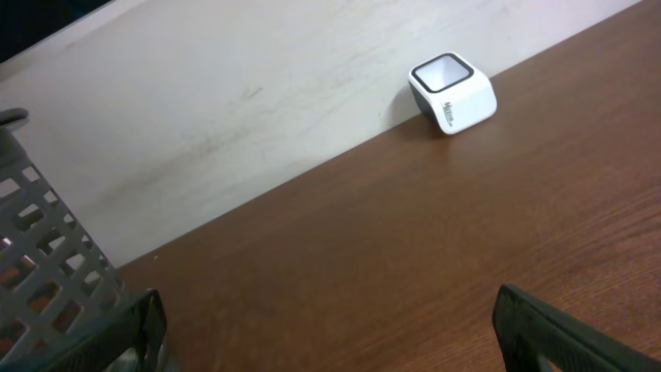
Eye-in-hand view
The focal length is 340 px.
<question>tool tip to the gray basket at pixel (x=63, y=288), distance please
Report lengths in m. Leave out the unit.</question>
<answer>0.257</answer>
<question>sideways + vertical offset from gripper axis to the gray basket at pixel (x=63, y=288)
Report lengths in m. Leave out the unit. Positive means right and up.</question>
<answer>-0.201, -0.106</answer>
